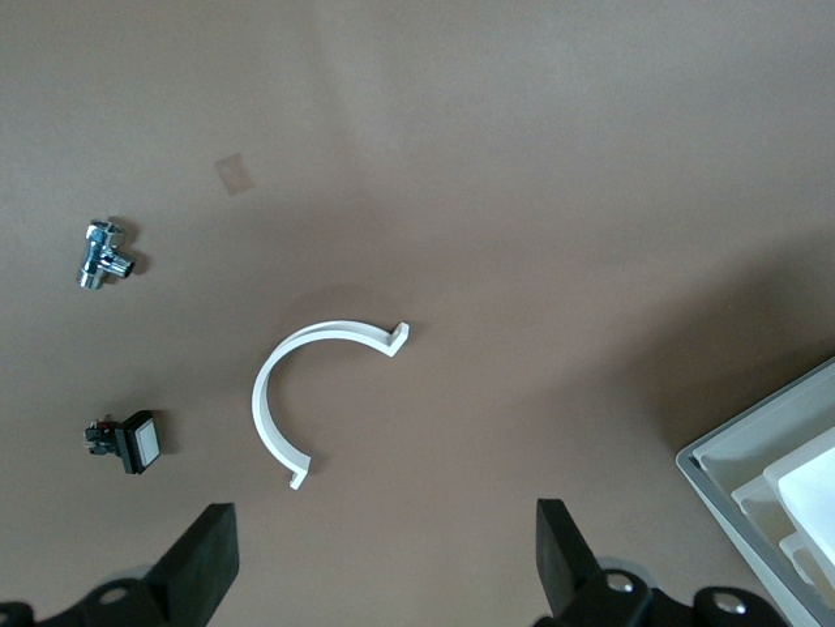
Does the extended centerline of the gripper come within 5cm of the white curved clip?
No
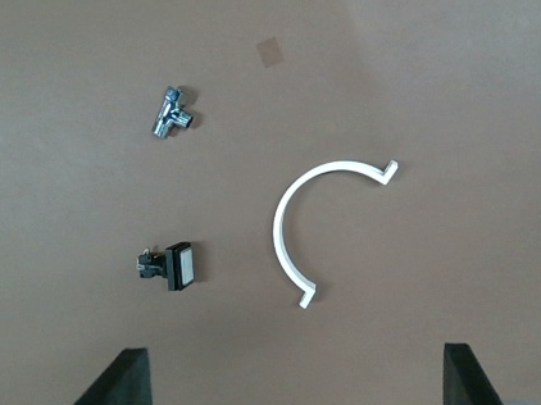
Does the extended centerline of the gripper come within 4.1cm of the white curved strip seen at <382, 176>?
No
